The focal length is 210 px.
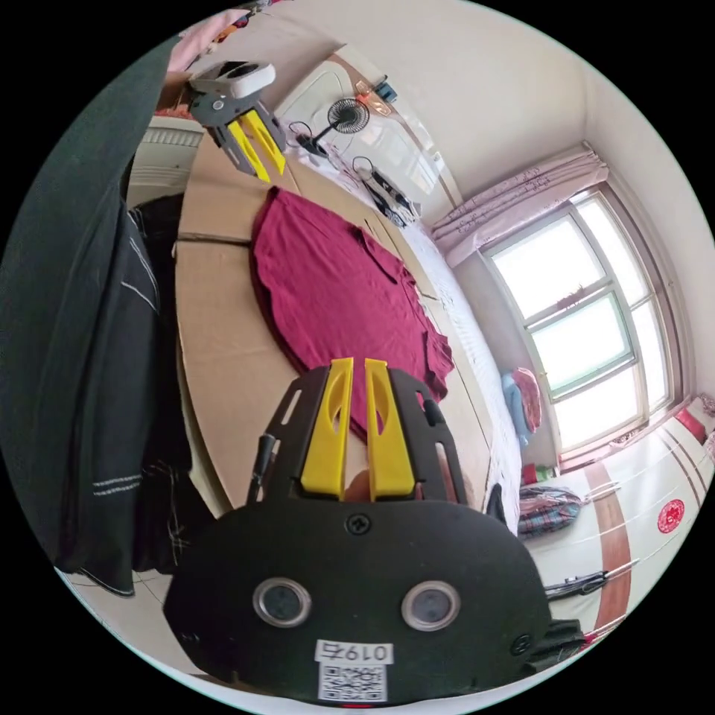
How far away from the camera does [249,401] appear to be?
25.4 cm

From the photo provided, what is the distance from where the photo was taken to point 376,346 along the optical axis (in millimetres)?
493

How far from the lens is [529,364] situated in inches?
100.77

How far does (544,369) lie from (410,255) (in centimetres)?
309.8

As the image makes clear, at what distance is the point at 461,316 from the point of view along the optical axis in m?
1.933

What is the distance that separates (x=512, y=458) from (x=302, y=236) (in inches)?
95.30

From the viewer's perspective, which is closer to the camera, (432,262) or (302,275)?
(302,275)

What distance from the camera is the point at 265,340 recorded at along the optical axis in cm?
30.8

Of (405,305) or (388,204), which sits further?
(388,204)

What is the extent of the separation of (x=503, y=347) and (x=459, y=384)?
8.379ft

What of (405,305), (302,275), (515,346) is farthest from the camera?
(515,346)

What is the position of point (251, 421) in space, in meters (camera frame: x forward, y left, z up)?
(0.244, 0.134, -0.077)

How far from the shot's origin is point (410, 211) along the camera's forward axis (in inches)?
56.43

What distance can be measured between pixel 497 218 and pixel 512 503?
3.516 metres

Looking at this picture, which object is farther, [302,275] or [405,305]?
[405,305]

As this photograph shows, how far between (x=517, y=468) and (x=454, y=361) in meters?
1.814

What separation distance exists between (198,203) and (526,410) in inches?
129.56

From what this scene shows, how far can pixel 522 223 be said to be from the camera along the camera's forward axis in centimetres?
215.6

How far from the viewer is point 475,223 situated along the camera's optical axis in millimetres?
2449

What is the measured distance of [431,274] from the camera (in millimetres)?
1686

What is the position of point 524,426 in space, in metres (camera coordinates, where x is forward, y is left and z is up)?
(2.151, -2.205, -0.842)

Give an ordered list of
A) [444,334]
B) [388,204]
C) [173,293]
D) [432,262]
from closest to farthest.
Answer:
[173,293]
[444,334]
[388,204]
[432,262]

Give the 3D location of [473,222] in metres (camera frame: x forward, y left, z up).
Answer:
(2.458, -1.761, 2.086)
